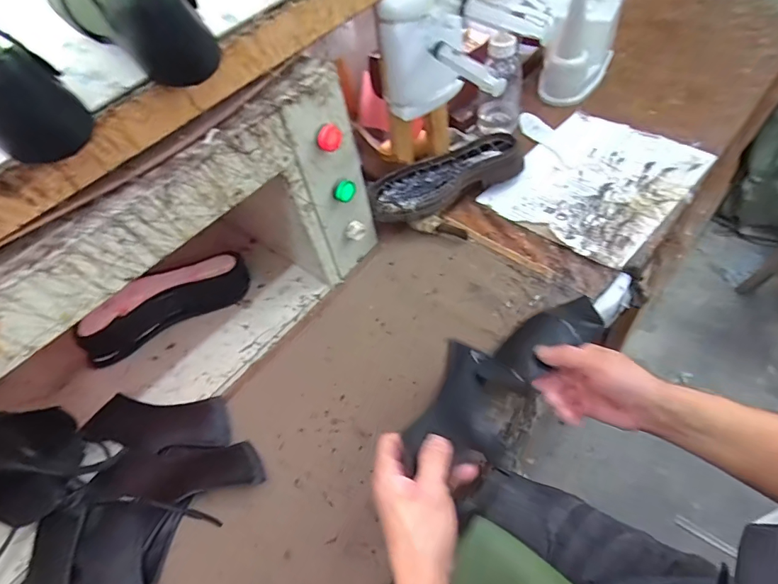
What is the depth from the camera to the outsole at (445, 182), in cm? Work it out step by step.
Edge pixels: (371, 209), (520, 150)
Real size across the line of sight ≈ 24.8 cm
Apparent size = sqrt((520 - 371)^2 + (209 - 150)^2) = 160 px
Focal length ≈ 440 px
Distance = focal length * real size / apparent size = 440 * 24.8 / 160 = 68.2 cm
